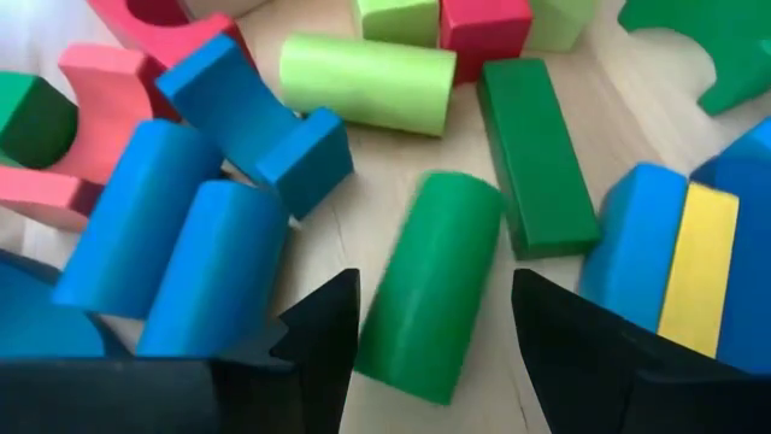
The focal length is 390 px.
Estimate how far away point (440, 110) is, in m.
0.129
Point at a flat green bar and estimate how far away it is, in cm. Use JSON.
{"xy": [536, 158], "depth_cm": 13.0}
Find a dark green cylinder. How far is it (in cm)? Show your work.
Pixel: (430, 286)
Edge pixels: (399, 390), (464, 174)
Size in the image = sqrt((464 - 399)^2 + (390 - 174)^2) = 226 px
Physical size ≈ 6.0 cm
Distance = focal length * physical size / size in the image = 390 * 6.0 / 226 = 10.4 cm
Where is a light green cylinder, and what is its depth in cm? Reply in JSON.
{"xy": [368, 82], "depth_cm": 13.0}
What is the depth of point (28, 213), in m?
0.124
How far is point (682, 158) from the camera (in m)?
0.145
